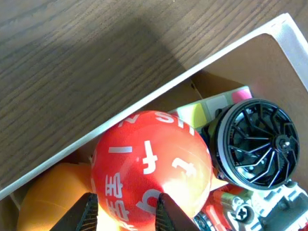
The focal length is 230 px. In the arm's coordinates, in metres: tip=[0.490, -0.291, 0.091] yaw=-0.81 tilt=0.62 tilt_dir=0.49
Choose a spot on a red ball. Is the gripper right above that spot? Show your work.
Red ball: at (152, 174)
Where the gripper would land: (117, 203)
Offset right in the image ≈ 0.012 m
Offset up in the image ≈ 0.013 m
Image right, in the arm's axes = (cos(yaw), sin(yaw)) = (cos(-0.81), sin(-0.81)) = (0.689, -0.724)
Image up, in the arm's axes = (-sin(yaw), cos(yaw)) = (0.724, 0.689)
Move = offset right × image right + offset up × image up = 0.012 × (0.689, -0.724) + 0.013 × (0.724, 0.689) = (0.018, 0.000) m
New position = tip + move = (0.490, -0.291) + (0.018, 0.000) = (0.508, -0.291) m
Distance to move = √(0.018² + 0.000²) = 0.018 m
Lined up (within 0.02 m)? 0.018 < 0.02, so yes
